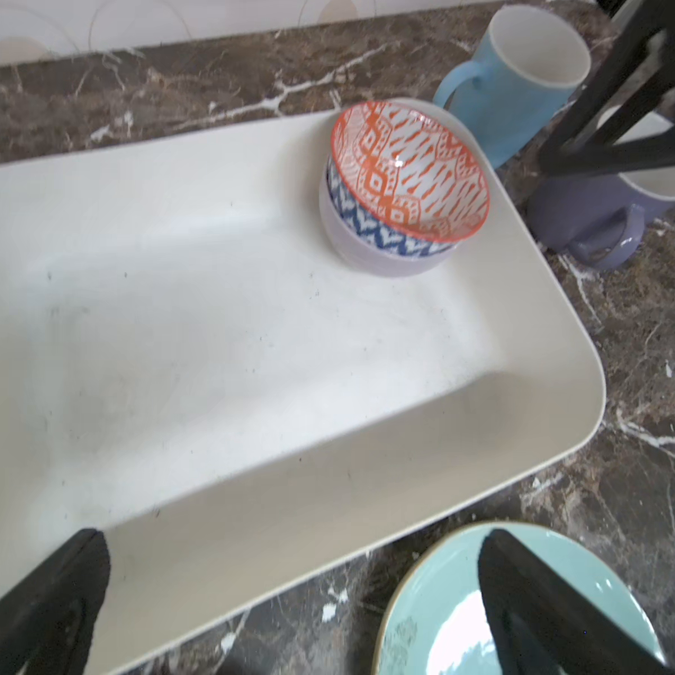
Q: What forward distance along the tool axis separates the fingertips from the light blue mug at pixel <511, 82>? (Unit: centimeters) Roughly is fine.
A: 27cm.
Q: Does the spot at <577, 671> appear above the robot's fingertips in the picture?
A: No.
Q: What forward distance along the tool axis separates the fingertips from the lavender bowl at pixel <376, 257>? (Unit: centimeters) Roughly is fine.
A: 19cm.
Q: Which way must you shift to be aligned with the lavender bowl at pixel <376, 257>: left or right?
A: Right.
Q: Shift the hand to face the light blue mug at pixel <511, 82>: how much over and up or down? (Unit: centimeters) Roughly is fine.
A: 17cm right and 12cm up.
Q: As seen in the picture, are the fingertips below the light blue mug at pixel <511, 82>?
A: Yes.
